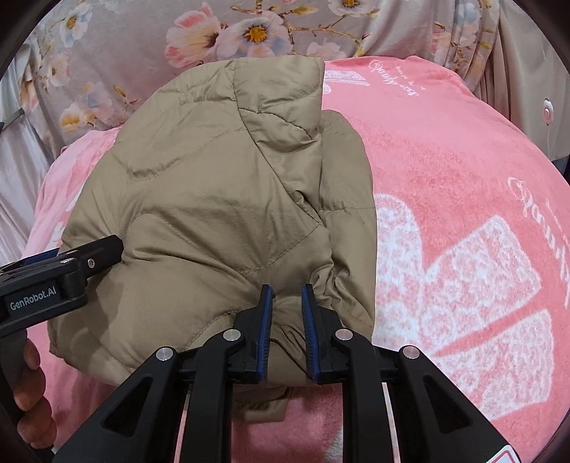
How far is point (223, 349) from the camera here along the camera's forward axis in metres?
0.07

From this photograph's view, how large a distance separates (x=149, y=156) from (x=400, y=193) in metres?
0.21

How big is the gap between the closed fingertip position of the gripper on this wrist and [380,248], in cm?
7.5

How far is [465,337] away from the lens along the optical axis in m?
0.10

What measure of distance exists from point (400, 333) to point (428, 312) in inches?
0.95

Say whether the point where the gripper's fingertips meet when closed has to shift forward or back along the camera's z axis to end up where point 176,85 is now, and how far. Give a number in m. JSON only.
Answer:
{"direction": "forward", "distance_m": 0.039}

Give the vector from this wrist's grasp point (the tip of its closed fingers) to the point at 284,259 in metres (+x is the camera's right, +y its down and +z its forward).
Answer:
(-0.002, -0.026, -0.013)

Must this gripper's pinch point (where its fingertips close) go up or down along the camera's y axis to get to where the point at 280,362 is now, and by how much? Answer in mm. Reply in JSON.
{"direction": "down", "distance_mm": 22}

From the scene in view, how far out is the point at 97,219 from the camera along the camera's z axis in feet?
0.38

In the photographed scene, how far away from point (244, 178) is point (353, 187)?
0.228 feet

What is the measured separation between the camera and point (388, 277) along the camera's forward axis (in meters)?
0.13

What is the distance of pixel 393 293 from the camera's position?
0.13m

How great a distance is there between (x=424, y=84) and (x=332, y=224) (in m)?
0.59

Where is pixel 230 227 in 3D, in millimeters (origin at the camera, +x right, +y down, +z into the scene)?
(-29, -6, 111)

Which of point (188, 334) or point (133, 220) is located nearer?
point (188, 334)

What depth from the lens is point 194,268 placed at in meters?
0.10

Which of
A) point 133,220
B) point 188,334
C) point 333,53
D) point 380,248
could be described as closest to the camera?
point 188,334

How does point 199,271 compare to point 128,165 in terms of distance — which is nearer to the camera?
point 199,271

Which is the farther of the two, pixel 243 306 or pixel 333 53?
pixel 333 53

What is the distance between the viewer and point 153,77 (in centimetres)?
44.4

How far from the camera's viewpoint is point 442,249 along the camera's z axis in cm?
13.7

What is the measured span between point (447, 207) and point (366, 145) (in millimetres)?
120

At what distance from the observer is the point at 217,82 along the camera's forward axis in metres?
0.15

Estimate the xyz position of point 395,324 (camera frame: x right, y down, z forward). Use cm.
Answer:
(6.5, 5.2, 11.5)

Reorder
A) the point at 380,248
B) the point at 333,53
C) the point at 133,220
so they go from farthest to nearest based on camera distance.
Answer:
the point at 333,53, the point at 380,248, the point at 133,220

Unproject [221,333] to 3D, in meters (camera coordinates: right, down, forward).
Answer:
(-0.024, 0.035, 0.074)

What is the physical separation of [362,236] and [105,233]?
6.59 inches
